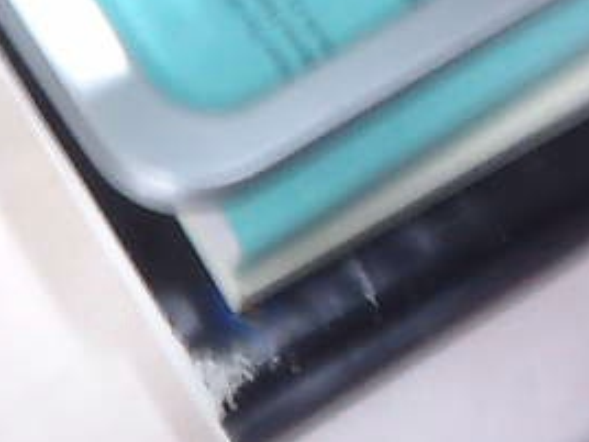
What's the distance to the point at [218, 126] from the camera position, in meters?
Around 0.250 m.
What's the distance to the point at [425, 247] from the camera position, in meters?
Around 0.310 m.
What's the distance to the point at [440, 256] from the camera position, in meters?
Around 0.312 m.
What's the distance to the point at [51, 438] from the camera position, in meters?
Around 0.319 m.
What's the distance to the point at [220, 328] from the camera position, in meters?
Around 0.290 m.
What's the distance to the point at [295, 289] from the camera position, in meters?
Around 0.297 m.
Find the depth of the point at [148, 249]. Report lengths in meters.
The camera is 0.294 m from the point at [148, 249].
